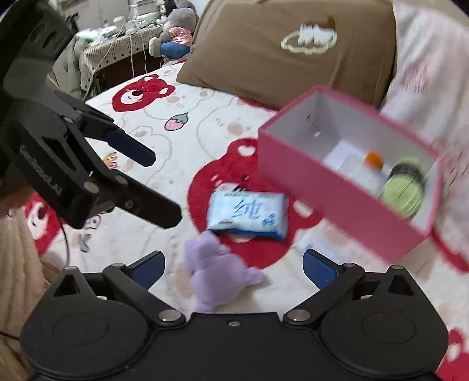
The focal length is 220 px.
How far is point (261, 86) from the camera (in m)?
0.49
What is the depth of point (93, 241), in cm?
32.0
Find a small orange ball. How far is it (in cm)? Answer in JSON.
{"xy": [373, 159], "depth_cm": 34.3}
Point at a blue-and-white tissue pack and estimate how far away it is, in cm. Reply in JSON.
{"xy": [259, 213], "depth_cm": 32.7}
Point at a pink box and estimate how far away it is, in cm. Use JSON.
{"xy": [326, 130], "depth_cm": 43.9}
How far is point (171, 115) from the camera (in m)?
0.55
